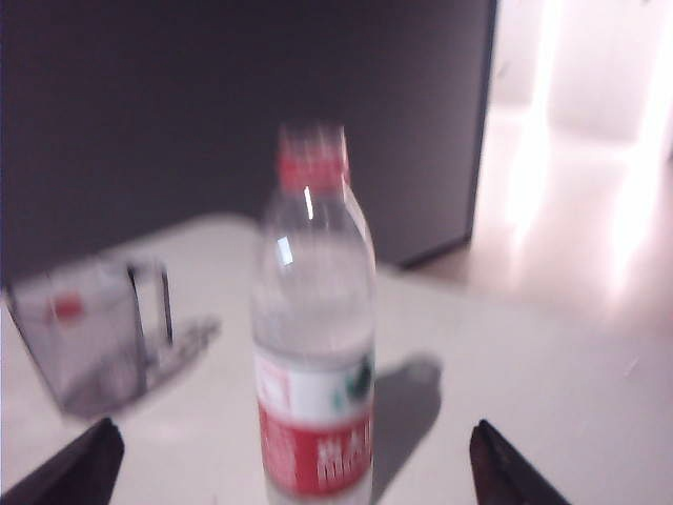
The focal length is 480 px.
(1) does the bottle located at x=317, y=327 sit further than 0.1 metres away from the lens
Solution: Yes.
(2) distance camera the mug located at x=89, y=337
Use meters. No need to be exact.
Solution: 0.3 metres.
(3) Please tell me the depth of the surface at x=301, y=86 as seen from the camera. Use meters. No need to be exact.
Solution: 1.5 metres.
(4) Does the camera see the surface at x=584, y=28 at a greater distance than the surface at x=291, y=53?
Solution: Yes.
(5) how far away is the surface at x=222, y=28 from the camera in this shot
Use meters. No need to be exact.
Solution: 1.3 metres.
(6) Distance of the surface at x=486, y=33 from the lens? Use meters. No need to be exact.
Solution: 2.1 metres.
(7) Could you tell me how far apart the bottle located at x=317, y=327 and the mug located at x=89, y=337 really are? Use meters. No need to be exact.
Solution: 0.2 metres.
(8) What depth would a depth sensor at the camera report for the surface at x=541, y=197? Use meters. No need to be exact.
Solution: 3.3 metres.
